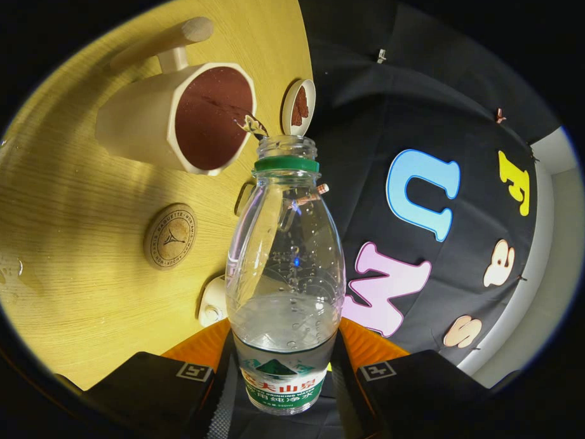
From where the camera stands, is the small round white dish @ (299, 107) or the round cork coaster @ (170, 237) closer? Tell me briefly. Should be the round cork coaster.
Under 30 centimetres from the camera, the surface at (363, 270)? Write 1 for yes and 0 for no. 0
how far away is the cream faceted cup @ (173, 120) from the camera in this shot
Tell me briefly. Roughly 7.0 centimetres from the viewpoint.
Report the depth value at the surface at (448, 188). Tell me briefly. 58.9 centimetres, roughly.
Does the gap between the lens and the surface at (355, 133) exceed 30 centimetres? Write 1 for yes and 0 for no. 1
What's the camera-distance offset of the surface at (417, 251) beyond the surface at (302, 366)? Tell me briefly. Looks like 50.6 centimetres.
depth from camera for the surface at (260, 295)
Tell me briefly. 8.6 centimetres or so.
